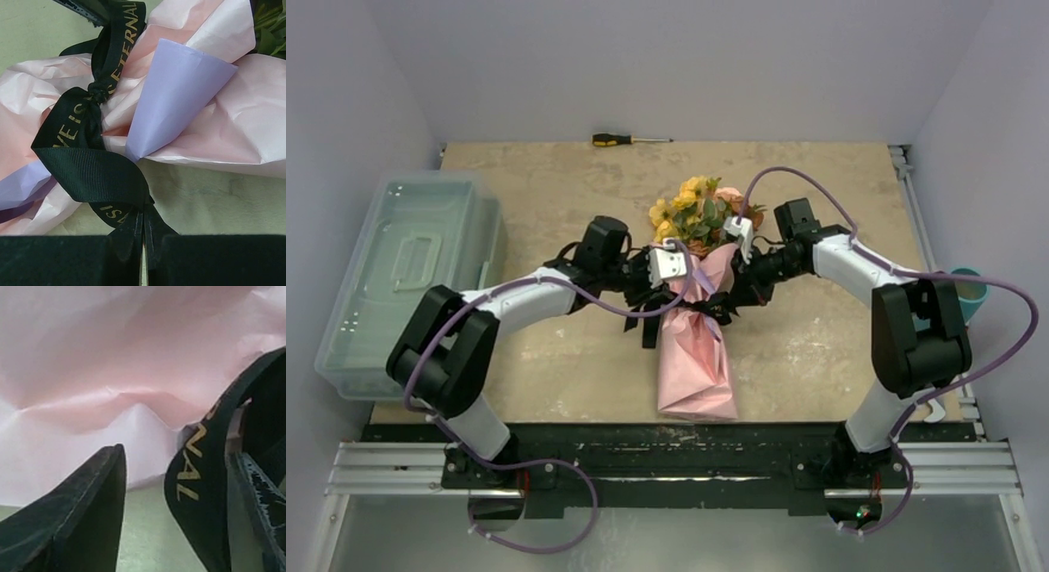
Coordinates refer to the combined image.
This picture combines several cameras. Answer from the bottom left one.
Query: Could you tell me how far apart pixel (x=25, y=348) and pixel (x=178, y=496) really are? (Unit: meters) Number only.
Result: 0.067
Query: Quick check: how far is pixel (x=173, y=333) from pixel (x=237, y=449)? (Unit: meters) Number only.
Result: 0.043
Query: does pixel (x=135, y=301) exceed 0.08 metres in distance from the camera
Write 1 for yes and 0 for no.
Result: 1
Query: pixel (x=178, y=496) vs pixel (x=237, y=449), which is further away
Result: pixel (x=178, y=496)
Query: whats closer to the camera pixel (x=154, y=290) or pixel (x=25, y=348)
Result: pixel (x=154, y=290)
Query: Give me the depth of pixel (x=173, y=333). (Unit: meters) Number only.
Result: 0.168
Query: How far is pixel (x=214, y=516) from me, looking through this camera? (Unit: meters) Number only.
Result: 0.165
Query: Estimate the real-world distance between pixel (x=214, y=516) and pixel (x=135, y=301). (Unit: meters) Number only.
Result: 0.067
